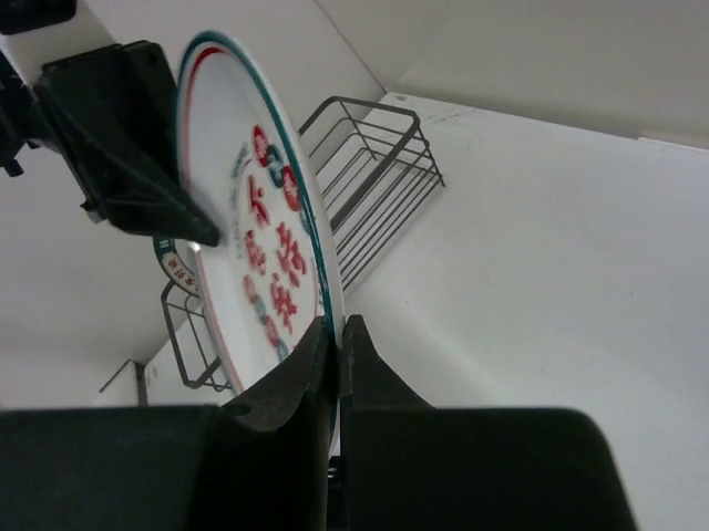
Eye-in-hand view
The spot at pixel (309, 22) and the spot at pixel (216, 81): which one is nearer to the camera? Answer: the spot at pixel (216, 81)
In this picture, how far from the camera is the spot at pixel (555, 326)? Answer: approximately 15in
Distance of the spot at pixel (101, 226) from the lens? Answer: approximately 29in
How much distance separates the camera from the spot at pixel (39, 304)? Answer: approximately 29in
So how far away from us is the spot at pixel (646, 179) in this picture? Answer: approximately 16in
